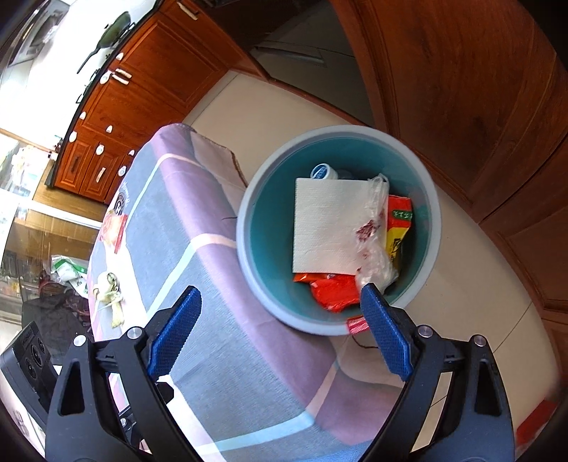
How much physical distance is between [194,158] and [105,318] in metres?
0.440

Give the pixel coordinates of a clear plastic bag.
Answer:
(376, 249)

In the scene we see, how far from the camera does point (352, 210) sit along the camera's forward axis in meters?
0.277

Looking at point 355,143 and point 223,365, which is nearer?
point 223,365

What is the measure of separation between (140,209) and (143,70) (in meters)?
1.088

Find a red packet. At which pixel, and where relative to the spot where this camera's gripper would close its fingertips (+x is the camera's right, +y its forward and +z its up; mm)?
(114, 227), offset (-344, 224, 39)

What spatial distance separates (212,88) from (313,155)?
1.261 m

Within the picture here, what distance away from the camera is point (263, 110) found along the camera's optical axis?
3.061ft

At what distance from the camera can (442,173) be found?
408mm

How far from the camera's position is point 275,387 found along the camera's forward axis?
0.152 metres

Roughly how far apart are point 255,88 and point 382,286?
117.0 centimetres

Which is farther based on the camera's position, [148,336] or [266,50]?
[266,50]

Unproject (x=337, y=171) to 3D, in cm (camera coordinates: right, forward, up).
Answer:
(7.9, 29.3, 8.1)

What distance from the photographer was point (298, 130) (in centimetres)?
80.4

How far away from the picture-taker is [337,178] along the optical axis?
0.915 feet

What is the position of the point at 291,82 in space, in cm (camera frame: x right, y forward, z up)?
(4.3, 71.1, 56.8)

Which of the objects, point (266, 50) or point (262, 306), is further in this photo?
point (266, 50)

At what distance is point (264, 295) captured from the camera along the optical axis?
23.6cm

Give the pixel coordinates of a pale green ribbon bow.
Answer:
[108, 288]

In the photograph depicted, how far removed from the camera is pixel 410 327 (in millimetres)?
70

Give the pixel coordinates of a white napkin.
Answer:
(327,227)

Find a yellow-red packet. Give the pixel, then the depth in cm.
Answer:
[399, 224], 25.8 cm
